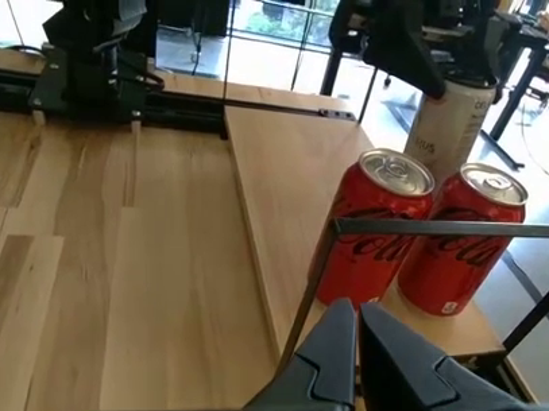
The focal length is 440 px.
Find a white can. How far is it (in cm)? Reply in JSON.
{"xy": [448, 120], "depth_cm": 35.1}
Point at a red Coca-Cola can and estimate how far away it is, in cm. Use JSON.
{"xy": [448, 264], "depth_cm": 33.5}
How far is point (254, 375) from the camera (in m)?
0.342
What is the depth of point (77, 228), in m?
0.408
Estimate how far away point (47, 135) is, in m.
0.505
